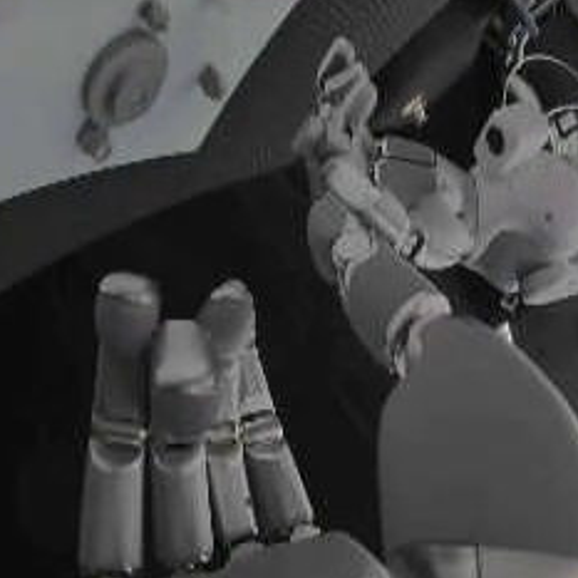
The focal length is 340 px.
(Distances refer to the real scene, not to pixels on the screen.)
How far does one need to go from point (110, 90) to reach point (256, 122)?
286 millimetres

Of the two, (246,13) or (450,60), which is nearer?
(246,13)

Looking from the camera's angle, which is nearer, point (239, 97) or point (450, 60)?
point (239, 97)

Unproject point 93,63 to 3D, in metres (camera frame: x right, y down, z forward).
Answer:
(-0.118, -0.111, 0.170)

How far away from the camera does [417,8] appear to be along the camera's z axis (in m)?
0.468

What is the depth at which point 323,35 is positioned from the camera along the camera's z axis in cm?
36.5

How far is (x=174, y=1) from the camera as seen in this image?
181 millimetres

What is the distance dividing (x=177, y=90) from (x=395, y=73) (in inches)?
46.76

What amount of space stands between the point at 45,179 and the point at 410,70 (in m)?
1.344

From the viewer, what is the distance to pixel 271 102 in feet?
1.396

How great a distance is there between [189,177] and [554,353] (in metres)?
2.807

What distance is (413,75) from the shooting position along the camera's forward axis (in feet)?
4.025

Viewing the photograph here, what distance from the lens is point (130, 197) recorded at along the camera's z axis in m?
0.339

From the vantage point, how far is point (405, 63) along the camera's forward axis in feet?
3.821

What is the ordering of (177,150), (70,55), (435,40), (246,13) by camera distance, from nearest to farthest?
1. (70,55)
2. (246,13)
3. (177,150)
4. (435,40)

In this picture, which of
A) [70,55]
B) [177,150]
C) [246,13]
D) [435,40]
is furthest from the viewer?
[435,40]

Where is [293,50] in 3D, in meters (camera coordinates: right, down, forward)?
(0.002, -0.218, 0.351)

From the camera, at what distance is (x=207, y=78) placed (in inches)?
10.39

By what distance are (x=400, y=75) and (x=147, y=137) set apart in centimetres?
123.1

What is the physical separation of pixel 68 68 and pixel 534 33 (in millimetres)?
1254

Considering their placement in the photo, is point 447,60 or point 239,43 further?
point 447,60

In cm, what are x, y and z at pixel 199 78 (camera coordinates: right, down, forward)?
(-7.8, -14.7, 26.8)

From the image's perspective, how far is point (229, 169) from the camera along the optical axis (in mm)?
511
